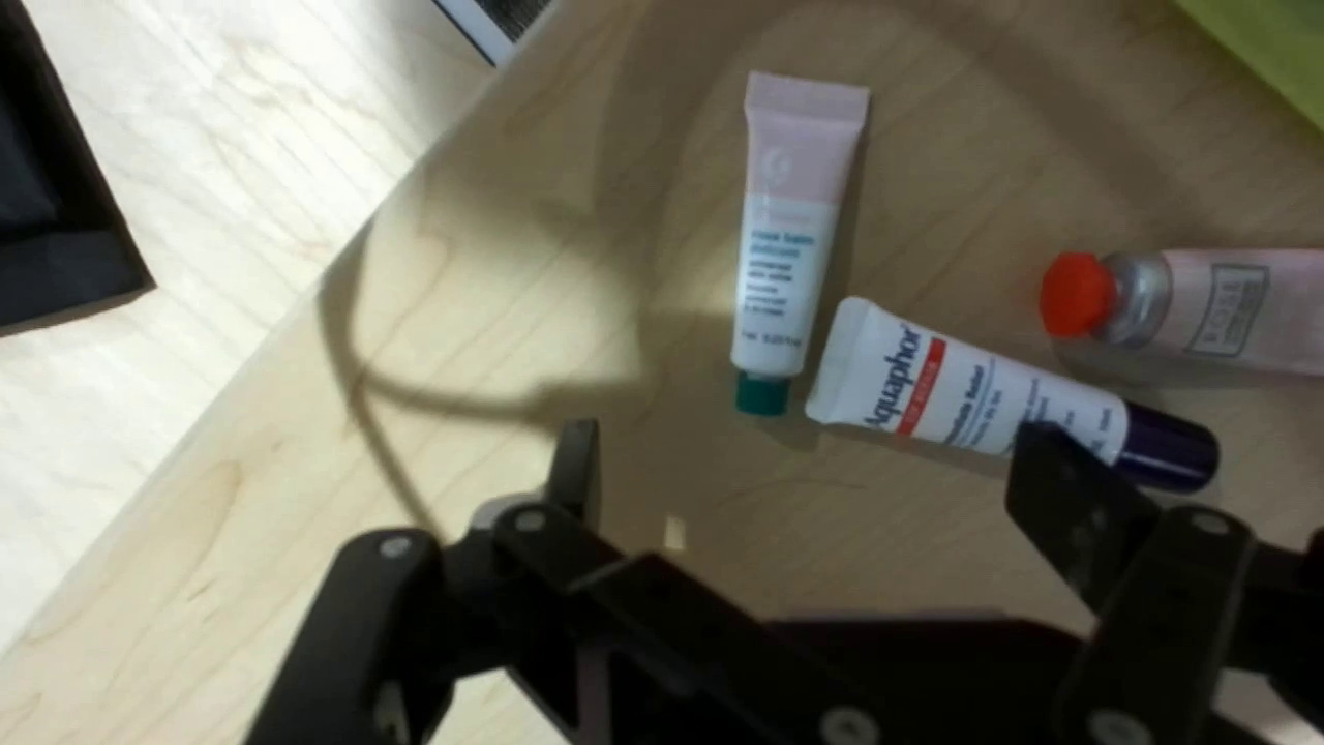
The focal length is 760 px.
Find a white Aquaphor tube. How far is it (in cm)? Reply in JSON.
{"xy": [971, 387], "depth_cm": 15.7}
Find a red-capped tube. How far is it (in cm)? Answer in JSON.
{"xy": [1230, 311], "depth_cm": 15.2}
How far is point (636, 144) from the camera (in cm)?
15.9
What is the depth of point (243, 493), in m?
0.189
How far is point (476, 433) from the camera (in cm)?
18.1
